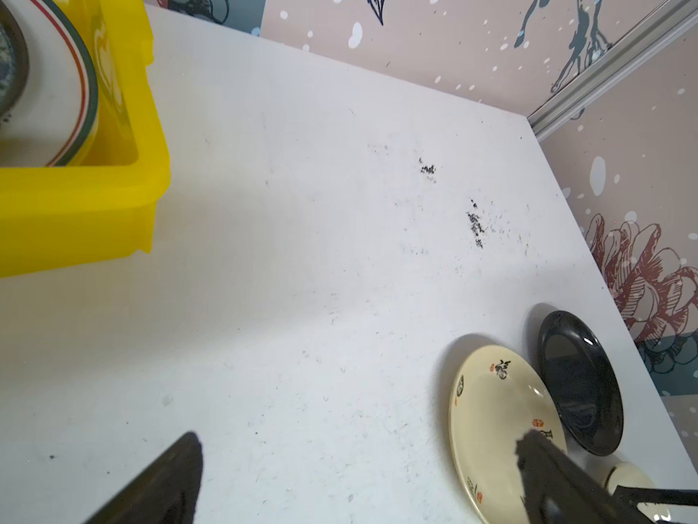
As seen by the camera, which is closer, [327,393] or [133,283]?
[133,283]

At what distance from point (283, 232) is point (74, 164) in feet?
0.445

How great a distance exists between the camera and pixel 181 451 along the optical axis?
87 millimetres

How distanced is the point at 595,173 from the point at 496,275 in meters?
0.371

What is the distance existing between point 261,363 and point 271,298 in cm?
4.5

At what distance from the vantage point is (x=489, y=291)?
1.248 ft

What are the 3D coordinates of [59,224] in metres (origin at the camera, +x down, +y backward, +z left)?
(-0.016, -0.153, 0.132)

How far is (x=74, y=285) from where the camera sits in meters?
0.196

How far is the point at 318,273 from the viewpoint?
27.8 cm

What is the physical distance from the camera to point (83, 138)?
0.639 ft

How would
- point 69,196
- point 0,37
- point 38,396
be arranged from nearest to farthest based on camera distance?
1. point 69,196
2. point 38,396
3. point 0,37

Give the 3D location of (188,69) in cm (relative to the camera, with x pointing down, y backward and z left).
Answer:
(-15.8, -29.1, 14.1)

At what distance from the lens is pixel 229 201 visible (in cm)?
26.3

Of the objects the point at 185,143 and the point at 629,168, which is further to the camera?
the point at 629,168

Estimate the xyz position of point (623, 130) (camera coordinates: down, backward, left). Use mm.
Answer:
(-212, -545, -475)

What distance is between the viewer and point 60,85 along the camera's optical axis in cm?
20.0

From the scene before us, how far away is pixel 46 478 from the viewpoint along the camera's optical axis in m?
0.164

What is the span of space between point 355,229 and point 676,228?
540mm

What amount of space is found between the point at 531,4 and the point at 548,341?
1.363 feet

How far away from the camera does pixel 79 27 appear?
0.230m

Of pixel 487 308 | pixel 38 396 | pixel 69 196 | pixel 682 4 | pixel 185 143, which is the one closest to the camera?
pixel 69 196

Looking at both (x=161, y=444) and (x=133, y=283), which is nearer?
(x=161, y=444)

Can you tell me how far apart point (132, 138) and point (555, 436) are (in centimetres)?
41.5
